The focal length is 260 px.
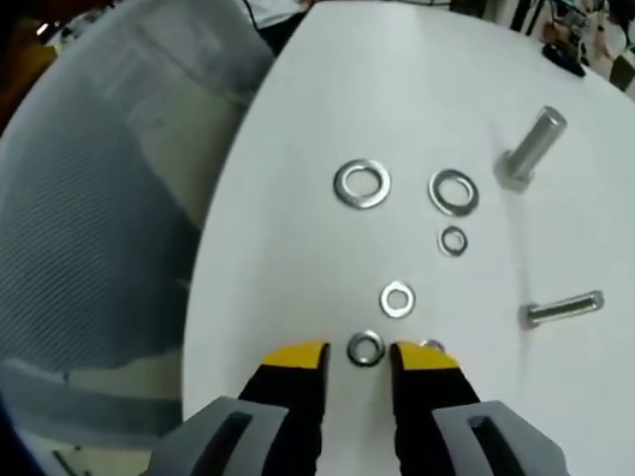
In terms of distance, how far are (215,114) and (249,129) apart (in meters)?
0.075

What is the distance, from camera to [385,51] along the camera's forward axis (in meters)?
0.218

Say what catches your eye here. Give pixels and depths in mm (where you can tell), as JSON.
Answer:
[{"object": "small bolt", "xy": [564, 308]}, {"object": "small washer", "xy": [367, 349], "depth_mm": 120}]

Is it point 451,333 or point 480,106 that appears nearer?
point 451,333

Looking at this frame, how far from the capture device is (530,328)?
106 mm

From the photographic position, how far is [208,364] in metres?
0.127

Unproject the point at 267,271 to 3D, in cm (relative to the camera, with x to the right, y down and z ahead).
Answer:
(-2.9, 1.9, 14.3)

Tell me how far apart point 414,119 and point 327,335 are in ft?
0.544

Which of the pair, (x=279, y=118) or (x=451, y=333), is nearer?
(x=451, y=333)

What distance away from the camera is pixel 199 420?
0.176 ft

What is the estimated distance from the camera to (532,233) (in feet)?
0.415

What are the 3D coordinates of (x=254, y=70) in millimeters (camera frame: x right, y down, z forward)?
(-84, -202, 256)

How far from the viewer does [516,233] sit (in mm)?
129

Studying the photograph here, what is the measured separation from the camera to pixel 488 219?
0.135 metres

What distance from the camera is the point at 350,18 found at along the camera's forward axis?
26.7 centimetres

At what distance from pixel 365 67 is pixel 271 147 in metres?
0.129

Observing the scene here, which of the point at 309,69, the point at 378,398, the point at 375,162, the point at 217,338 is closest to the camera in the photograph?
the point at 378,398

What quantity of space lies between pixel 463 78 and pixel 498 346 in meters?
0.246
